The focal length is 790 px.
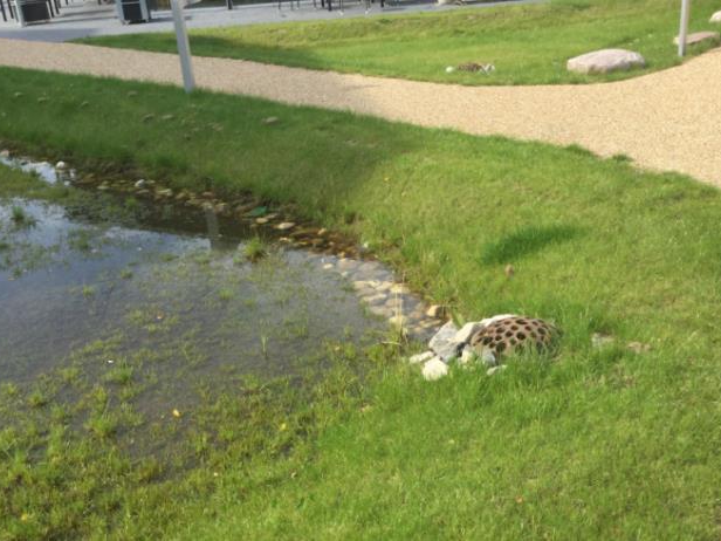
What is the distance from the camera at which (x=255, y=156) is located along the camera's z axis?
293 inches

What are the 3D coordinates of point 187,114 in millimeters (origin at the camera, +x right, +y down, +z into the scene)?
(-1936, -1752, 8825)

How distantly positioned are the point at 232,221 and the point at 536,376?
3681mm

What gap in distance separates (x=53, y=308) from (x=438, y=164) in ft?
10.4

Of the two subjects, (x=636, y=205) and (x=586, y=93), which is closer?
(x=636, y=205)

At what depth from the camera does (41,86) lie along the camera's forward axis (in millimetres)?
11222

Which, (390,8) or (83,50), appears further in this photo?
(390,8)

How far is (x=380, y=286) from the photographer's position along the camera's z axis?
525 cm

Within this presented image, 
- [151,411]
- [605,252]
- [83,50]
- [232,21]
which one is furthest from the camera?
[232,21]

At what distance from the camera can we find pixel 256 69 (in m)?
11.8

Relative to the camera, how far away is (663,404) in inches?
129

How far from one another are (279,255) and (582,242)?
2.21 metres

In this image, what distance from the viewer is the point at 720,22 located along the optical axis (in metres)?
12.8

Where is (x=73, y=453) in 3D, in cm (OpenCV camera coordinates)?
(-130, 83, 354)

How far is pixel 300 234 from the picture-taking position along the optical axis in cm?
625

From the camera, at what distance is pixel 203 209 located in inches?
274

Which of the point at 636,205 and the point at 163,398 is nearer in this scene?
the point at 163,398

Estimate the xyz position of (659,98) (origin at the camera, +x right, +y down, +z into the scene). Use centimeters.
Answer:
(323, -185, 854)

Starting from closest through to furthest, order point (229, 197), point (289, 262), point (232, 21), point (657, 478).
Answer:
point (657, 478)
point (289, 262)
point (229, 197)
point (232, 21)

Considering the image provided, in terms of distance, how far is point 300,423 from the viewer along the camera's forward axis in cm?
372

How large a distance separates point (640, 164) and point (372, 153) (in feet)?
7.28

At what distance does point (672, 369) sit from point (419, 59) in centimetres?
977

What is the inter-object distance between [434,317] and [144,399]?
1.77 metres
